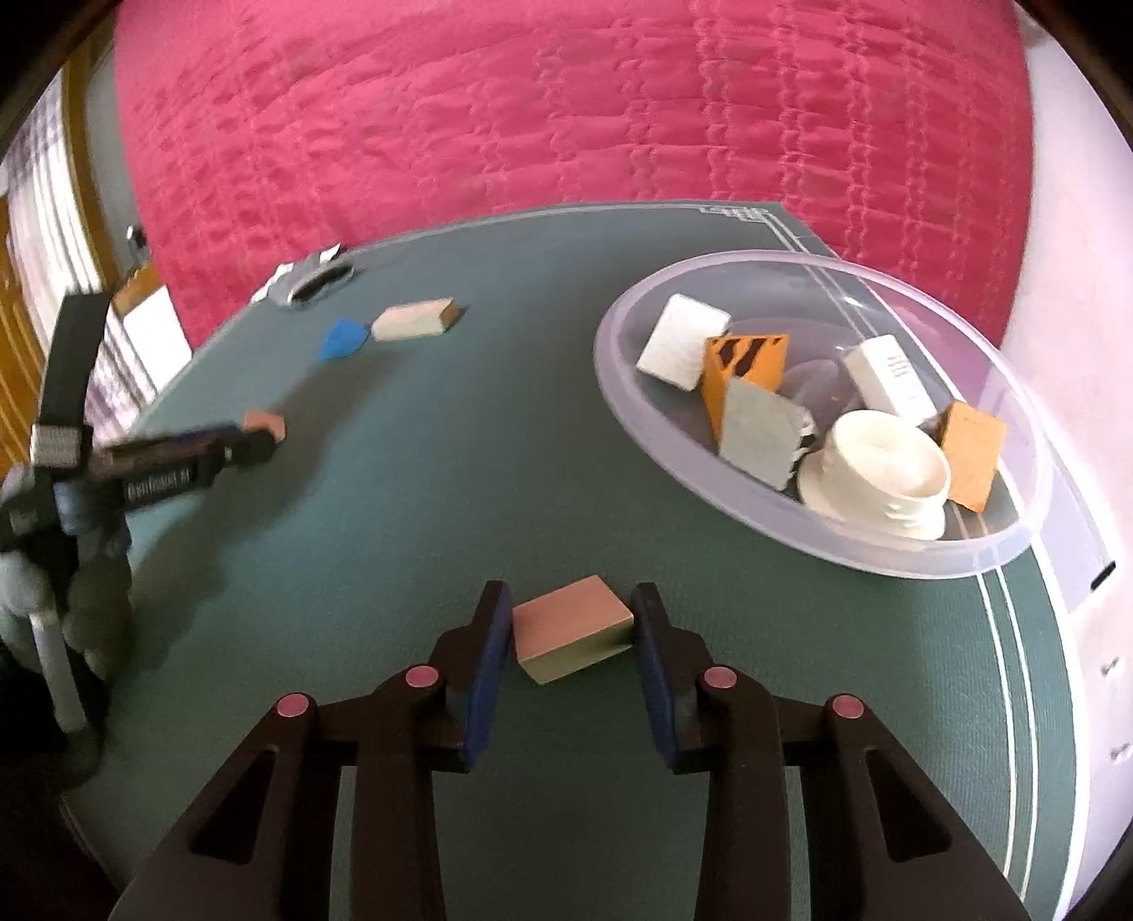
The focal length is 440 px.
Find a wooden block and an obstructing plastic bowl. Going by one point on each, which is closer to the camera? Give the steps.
Wooden block: pixel (580, 625), depth ≈ 11.2 cm
Obstructing plastic bowl: pixel (832, 305), depth ≈ 22.6 cm
Comparison: 11.2 < 22.6
Answer: wooden block
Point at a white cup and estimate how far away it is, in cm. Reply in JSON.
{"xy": [879, 475], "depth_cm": 12.3}
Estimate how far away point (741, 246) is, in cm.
33.2
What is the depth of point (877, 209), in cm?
40.2
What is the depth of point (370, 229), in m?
0.539
